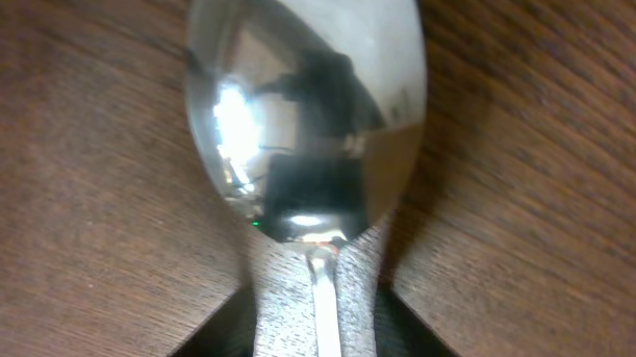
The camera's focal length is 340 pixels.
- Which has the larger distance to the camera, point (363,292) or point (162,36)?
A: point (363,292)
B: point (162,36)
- A
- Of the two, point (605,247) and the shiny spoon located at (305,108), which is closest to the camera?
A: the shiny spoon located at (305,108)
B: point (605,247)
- A
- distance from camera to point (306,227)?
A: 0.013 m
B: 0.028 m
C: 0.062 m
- C
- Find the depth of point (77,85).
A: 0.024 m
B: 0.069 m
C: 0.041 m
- B
